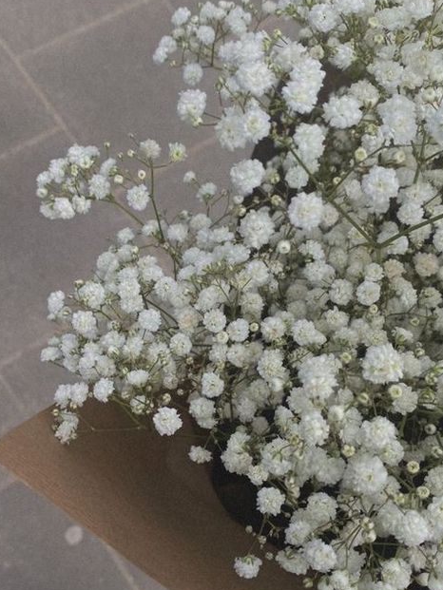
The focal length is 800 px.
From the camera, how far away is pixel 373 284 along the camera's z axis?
798 mm

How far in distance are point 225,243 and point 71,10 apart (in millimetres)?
1821

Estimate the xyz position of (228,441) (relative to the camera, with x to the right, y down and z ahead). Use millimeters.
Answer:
(7, 148, 809)

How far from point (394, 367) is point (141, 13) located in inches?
78.9

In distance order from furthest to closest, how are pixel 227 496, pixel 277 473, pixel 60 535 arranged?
1. pixel 60 535
2. pixel 227 496
3. pixel 277 473

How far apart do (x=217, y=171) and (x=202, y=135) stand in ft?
0.44

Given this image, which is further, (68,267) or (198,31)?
(68,267)

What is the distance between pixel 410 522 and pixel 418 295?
23 cm

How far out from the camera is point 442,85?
0.81 metres

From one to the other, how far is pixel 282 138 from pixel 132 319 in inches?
10.1

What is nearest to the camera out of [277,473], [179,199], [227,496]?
[277,473]

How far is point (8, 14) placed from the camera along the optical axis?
7.78ft

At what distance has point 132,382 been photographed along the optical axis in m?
0.81

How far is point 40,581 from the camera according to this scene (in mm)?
1844

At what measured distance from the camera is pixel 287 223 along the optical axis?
0.89m

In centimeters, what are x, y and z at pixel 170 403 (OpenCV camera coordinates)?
(-6, 12, 91)

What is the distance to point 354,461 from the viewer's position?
29.4 inches

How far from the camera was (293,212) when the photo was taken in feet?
2.65

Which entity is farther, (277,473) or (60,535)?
(60,535)

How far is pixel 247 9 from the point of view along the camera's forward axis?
1049 mm

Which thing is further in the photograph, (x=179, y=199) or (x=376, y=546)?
(x=179, y=199)

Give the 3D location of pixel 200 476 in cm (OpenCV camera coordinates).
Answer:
(-3, 21, 94)

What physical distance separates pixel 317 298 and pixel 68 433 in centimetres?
30
